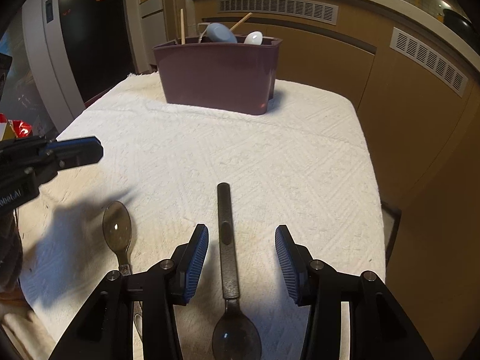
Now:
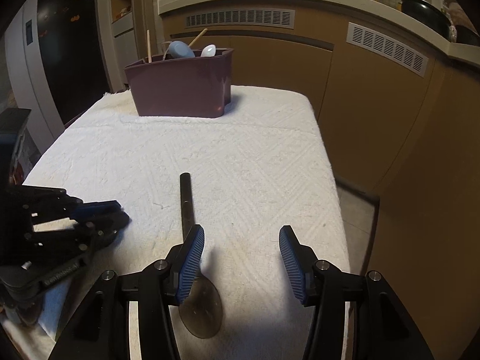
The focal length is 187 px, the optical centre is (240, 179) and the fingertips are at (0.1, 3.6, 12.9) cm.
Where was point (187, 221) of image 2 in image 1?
[226, 246]
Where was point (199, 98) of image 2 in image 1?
[241, 91]
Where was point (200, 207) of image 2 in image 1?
[241, 230]
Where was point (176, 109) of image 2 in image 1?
[212, 100]
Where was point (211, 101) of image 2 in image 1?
[255, 95]
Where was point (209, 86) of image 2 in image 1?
[253, 78]
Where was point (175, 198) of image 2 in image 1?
[211, 214]
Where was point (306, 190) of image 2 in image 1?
[356, 218]
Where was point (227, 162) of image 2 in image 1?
[273, 175]
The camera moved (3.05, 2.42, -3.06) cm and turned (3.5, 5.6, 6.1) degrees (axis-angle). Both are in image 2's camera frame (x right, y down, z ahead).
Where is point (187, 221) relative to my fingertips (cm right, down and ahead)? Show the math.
In image 1: (226, 246)
Lens distortion: small
With the camera's turn undone = (226, 246) rotated by (-3.5, -5.6, -6.1) degrees = (215, 262)
Disparity in y = 262 − 221 = 41 px
Pixels from centre = 262 − 179 = 83 px
Depth = (focal length × move down − pixels from centre × move ahead) / disparity = (187 × 2.42 − 83 × (-3.06)) / 41 = (452.54 − (-253.98)) / 41 = 706.52 / 41 = 17.2 cm
Right of the camera ≈ -5.2 cm
Down from the camera ≈ 4.0 cm
From the fingertips = (right, down, depth) − fingertips = (-5.2, 4.0, 17.2) − (0.1, 3.6, 12.9) = (-5.3, 0.4, 4.3) cm
Between the fingers? no
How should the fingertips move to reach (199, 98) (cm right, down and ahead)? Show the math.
In image 1: (241, 91)
Lens distortion: too large to triangulate
Estimated depth ≈ 26.9 cm
Right of the camera ≈ -6.4 cm
Down from the camera ≈ -12.7 cm
From the fingertips = (right, down, depth) − fingertips = (-6.4, -12.7, 26.9) − (0.1, 3.6, 12.9) = (-6.5, -16.3, 14.0) cm
Between the fingers? no
